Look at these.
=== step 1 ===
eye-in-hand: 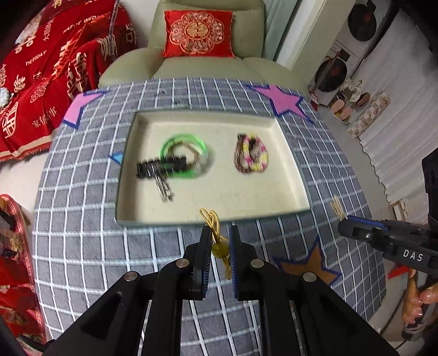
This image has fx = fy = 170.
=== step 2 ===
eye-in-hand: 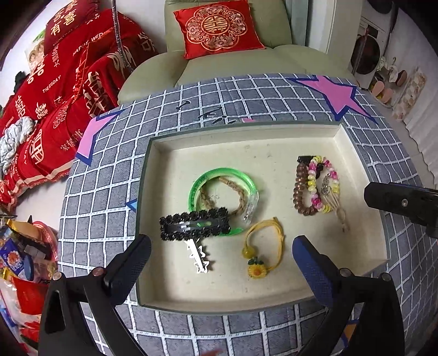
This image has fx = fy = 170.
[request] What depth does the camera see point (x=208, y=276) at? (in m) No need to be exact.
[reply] about 0.16 m
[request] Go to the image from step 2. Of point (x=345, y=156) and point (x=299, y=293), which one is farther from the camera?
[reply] point (x=345, y=156)
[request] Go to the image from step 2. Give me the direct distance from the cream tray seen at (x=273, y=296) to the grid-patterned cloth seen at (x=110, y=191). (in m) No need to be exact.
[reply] about 0.27 m
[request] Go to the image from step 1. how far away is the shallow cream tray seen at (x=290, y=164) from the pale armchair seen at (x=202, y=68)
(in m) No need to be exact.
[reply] about 0.66 m
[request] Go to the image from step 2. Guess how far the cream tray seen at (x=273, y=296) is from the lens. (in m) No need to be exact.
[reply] about 0.15 m
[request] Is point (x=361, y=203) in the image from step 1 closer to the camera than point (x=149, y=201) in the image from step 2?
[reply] no
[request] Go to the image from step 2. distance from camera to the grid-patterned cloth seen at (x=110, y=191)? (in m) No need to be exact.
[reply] about 0.22 m
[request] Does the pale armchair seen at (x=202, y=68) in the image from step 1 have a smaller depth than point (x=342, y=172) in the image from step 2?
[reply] no
